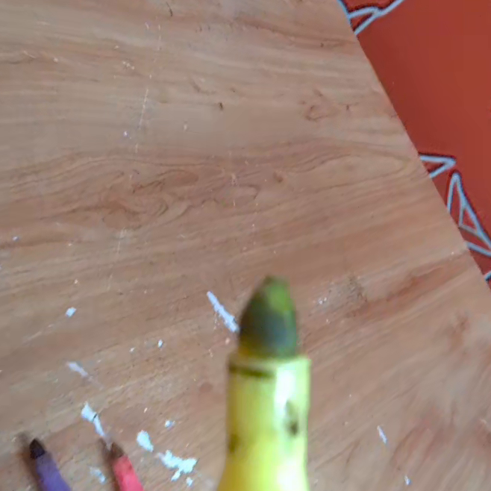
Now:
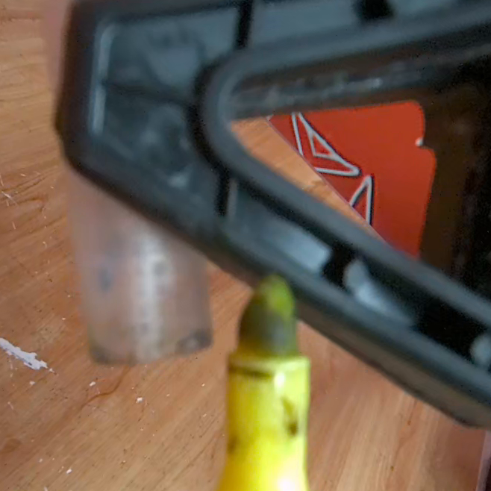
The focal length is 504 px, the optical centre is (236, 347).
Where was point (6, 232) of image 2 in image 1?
[228, 206]
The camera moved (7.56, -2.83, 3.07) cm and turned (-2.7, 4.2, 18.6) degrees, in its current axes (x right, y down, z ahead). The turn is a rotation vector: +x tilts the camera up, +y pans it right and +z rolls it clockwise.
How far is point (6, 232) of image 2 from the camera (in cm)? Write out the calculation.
In image 1: (228, 206)
Lens distortion: small, but non-square pixels can throw off triangulation
Depth ≈ 29.4 cm
